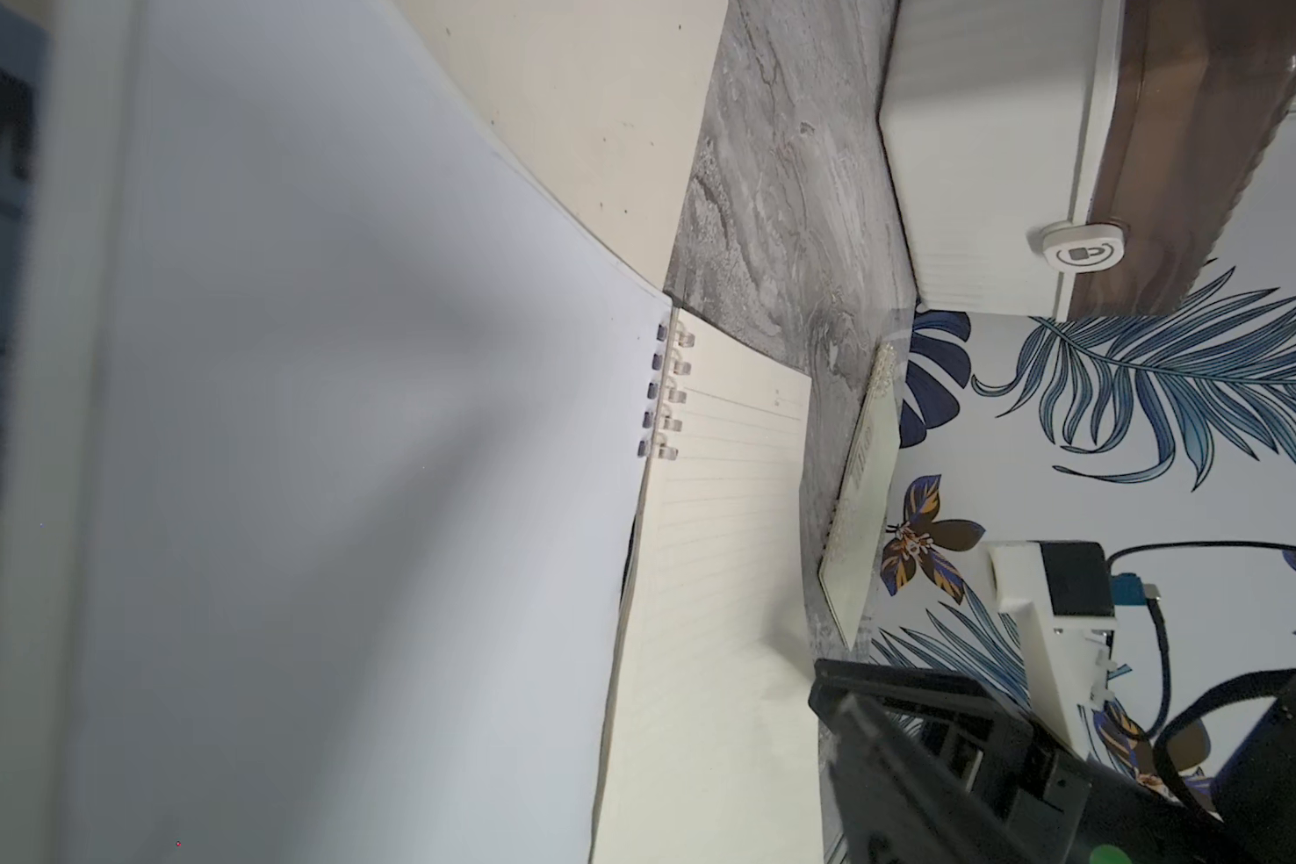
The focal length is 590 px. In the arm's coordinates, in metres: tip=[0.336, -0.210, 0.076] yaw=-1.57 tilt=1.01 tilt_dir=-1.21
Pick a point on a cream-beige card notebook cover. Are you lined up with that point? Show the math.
Cream-beige card notebook cover: at (709, 830)
Going straight down, the gripper lands at: (391, 624)
Gap right in the image ≈ 0.164 m
Gap up in the image ≈ -0.178 m
Image right, in the arm's axes = (cos(yaw), sin(yaw)) = (cos(-1.57), sin(-1.57)) = (0.001, -1.000)
Image up, in the arm's axes = (-sin(yaw), cos(yaw)) = (1.000, 0.001)
Move = gap right × image right + gap up × image up = 0.164 × (0.001, -1.000) + (-0.178) × (1.000, 0.001) = (-0.178, -0.164) m
Target = tip + move = (0.336, -0.210) + (-0.178, -0.164) = (0.158, -0.374) m
Distance to move = √((-0.178)² + (-0.164)²) = 0.242 m
Lined up (within 0.02 m)? 0.242 ≥ 0.02, so no
